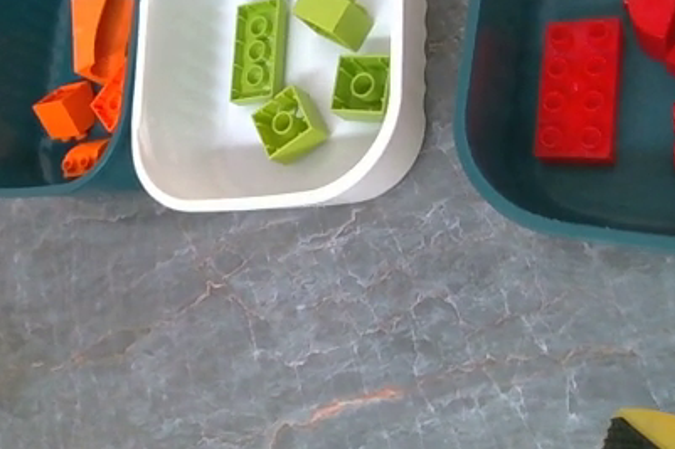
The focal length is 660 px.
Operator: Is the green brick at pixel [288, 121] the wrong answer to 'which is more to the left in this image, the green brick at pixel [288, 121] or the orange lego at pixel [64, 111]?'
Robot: yes
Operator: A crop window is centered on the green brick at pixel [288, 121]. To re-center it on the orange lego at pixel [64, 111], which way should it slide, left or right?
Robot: left
